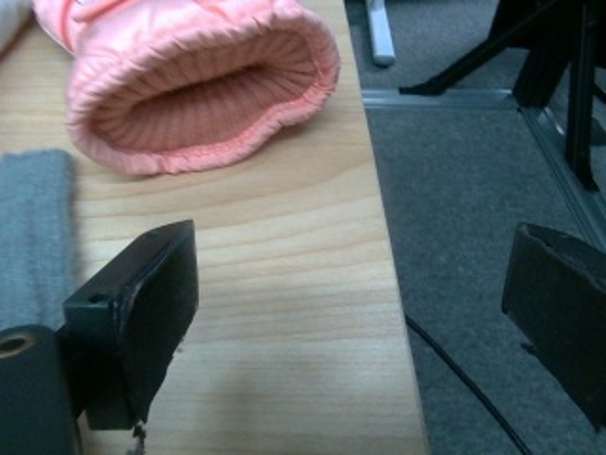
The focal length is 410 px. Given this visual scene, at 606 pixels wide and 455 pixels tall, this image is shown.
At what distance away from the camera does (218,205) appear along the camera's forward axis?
0.152 metres

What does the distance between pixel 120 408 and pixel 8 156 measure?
5.36 inches

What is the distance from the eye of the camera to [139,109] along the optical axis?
14.6 cm

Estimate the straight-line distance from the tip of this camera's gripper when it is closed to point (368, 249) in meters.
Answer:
0.030

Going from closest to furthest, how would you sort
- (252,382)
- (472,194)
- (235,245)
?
1. (252,382)
2. (235,245)
3. (472,194)

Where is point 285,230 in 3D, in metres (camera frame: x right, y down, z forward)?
(-0.006, 0.001, 0.145)

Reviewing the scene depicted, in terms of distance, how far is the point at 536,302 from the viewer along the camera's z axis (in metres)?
0.084

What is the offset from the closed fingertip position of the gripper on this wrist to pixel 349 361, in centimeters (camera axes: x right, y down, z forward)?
(0.2, 2.9, 0.4)

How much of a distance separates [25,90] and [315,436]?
0.207 metres

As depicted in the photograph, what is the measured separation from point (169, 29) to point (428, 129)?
111.0cm

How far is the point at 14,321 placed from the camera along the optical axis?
0.112 meters

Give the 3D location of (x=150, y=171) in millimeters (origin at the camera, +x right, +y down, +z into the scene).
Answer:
(-58, -21, 158)

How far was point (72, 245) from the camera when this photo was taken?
0.135 metres

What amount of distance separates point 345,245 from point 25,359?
100 millimetres

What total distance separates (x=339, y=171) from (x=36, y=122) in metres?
0.138

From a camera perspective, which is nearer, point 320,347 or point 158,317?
point 158,317

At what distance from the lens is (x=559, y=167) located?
1.040 m

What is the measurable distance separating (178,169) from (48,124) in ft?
0.240

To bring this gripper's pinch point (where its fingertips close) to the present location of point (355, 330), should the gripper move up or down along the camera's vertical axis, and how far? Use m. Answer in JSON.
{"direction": "down", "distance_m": 0.022}

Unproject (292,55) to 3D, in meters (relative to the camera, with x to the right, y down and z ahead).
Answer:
(-0.004, -0.063, 0.151)

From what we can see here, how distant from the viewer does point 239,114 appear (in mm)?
160

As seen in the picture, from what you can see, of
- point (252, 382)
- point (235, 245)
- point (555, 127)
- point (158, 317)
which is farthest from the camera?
point (555, 127)

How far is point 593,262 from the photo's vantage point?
0.075m

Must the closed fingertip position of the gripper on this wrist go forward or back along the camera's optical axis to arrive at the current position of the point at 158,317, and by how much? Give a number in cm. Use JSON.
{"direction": "back", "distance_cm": 3.6}

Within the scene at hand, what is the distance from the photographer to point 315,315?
0.409 feet

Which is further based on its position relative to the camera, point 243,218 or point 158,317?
point 243,218

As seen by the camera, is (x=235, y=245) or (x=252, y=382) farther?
(x=235, y=245)
